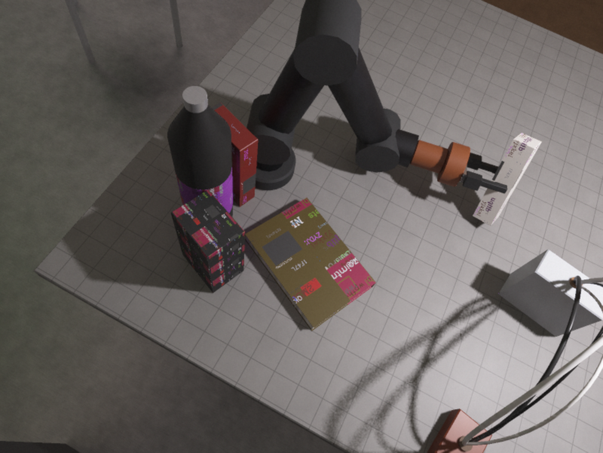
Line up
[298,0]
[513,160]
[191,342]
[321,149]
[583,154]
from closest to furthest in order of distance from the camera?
[191,342]
[513,160]
[321,149]
[583,154]
[298,0]

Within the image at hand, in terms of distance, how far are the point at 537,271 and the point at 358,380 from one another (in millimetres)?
341

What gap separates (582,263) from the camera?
0.891 metres

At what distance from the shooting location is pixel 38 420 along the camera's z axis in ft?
4.325

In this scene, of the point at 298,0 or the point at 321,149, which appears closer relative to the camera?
the point at 321,149

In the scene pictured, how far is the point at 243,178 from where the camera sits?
77.1 cm

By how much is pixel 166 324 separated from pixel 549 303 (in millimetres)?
643

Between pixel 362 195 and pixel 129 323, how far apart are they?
486mm

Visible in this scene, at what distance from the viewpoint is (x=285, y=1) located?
3.683 feet

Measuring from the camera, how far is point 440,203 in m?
0.912

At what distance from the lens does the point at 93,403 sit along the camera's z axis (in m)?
1.356

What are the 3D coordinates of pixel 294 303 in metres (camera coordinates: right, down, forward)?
(-0.012, 0.131, 0.770)

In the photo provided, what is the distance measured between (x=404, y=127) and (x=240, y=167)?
431 mm

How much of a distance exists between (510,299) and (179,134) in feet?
2.106

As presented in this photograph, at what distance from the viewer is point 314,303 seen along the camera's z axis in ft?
2.496

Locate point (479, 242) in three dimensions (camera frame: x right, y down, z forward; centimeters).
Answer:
(34.8, 3.2, 88.2)

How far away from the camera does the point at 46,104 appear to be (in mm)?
1809

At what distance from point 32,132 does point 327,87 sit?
4.339ft

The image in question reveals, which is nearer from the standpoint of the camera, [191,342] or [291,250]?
[191,342]

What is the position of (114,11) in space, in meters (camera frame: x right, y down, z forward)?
(-0.866, -0.992, 2.081)

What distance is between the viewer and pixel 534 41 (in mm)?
1175

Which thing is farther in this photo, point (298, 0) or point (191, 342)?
point (298, 0)

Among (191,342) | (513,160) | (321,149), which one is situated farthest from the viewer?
(321,149)
